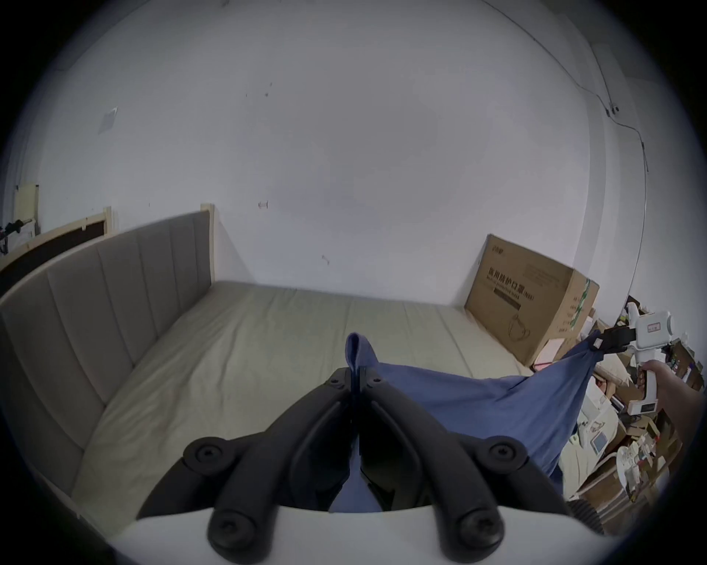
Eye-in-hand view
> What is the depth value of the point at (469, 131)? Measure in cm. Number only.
83
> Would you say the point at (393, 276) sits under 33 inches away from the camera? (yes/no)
No
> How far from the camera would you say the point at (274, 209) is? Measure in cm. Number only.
89
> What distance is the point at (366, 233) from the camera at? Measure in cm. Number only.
100
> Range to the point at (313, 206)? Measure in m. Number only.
0.91
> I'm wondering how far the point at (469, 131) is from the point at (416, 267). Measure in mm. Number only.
842
